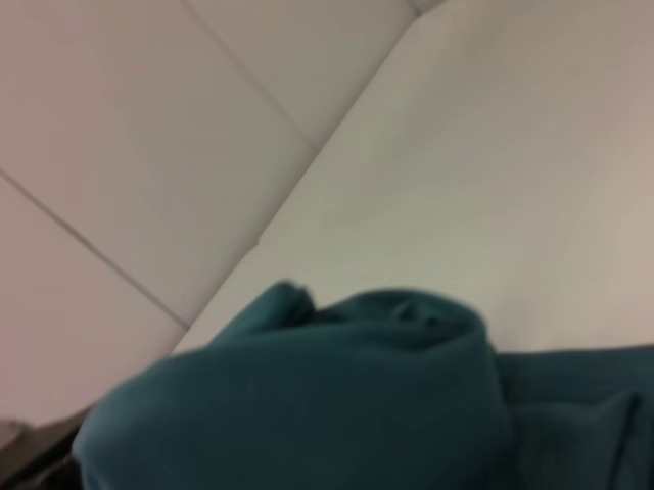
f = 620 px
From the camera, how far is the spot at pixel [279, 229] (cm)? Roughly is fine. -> 92cm
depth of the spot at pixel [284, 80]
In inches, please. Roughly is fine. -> 42in
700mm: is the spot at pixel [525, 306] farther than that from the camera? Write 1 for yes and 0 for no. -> 0
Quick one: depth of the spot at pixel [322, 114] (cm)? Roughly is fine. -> 111cm
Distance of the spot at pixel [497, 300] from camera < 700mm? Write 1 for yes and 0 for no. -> 1
